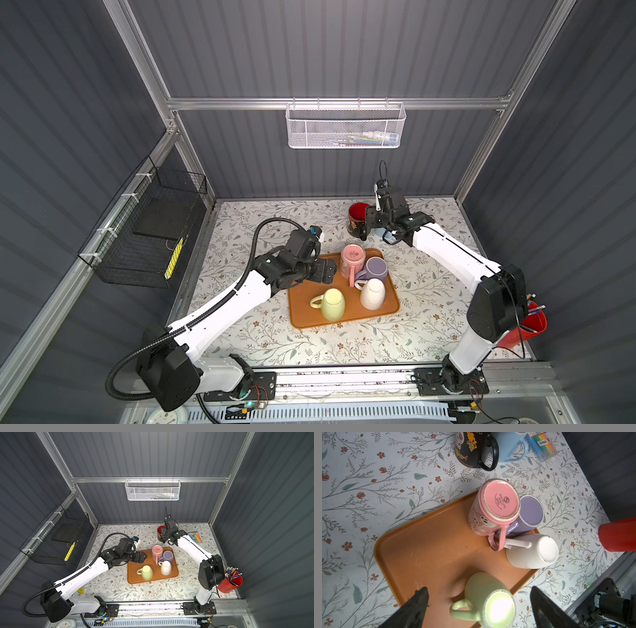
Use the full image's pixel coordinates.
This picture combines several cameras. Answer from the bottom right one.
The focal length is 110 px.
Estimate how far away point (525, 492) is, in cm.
37.6
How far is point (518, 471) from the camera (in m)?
0.386
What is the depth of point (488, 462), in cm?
36.2
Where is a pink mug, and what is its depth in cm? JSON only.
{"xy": [498, 506], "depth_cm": 19.9}
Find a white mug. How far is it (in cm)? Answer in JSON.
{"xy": [532, 550], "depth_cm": 22.4}
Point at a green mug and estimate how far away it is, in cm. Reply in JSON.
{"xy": [485, 594], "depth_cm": 17.7}
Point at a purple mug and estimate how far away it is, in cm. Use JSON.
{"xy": [530, 511], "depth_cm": 25.2}
